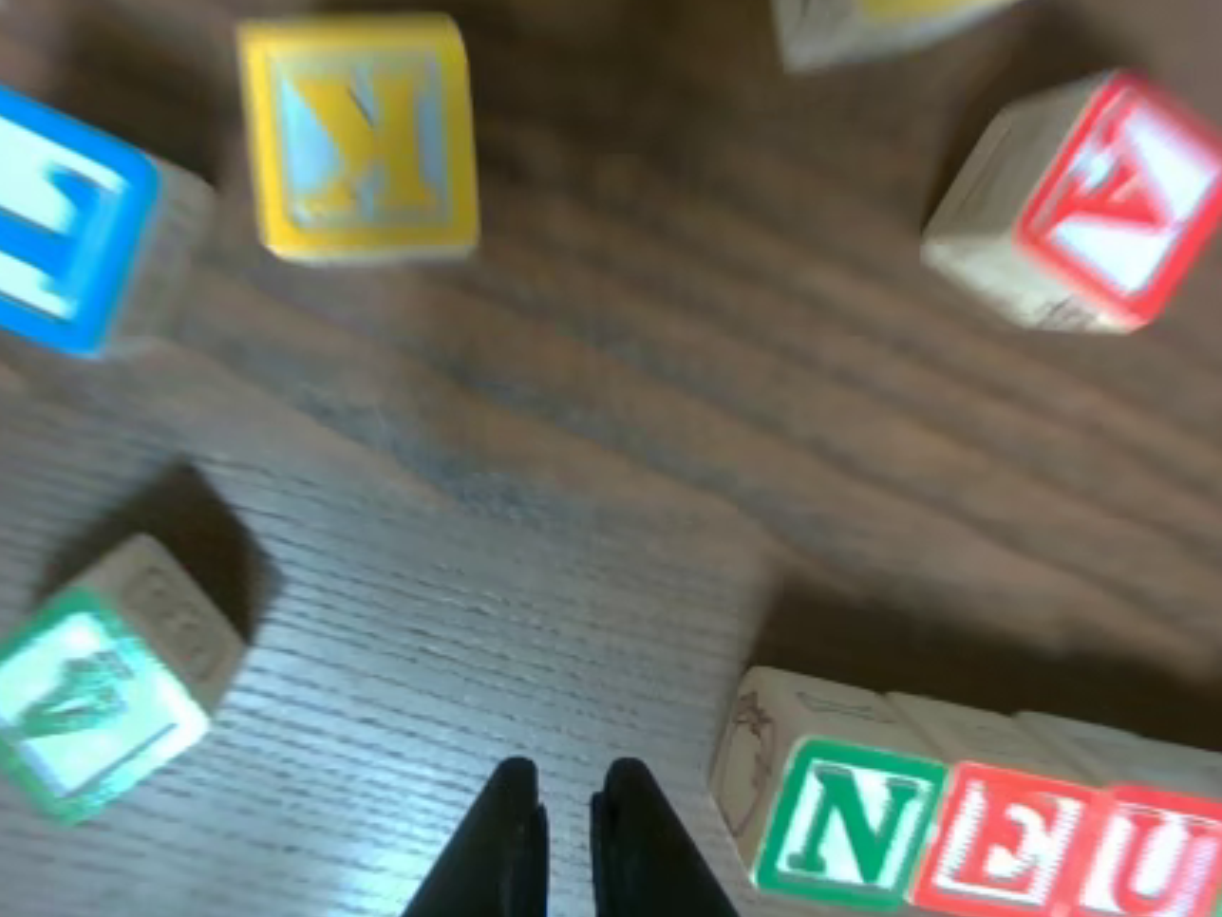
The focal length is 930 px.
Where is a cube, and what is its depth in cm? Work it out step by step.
Position in the image: (1083, 209)
Edge pixels: (984, 139), (1187, 272)
Span in pixels = √((1187 - 984)² + (272 - 139)²) = 243 px
True span ≈ 4.0 cm
Distance = focal length × true span / span in pixels = 930 × 4.0 / 243 = 15.3 cm
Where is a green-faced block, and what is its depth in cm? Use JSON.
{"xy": [861, 793], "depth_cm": 15.7}
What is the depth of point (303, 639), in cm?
17.3
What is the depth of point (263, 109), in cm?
12.6
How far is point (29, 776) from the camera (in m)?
0.142
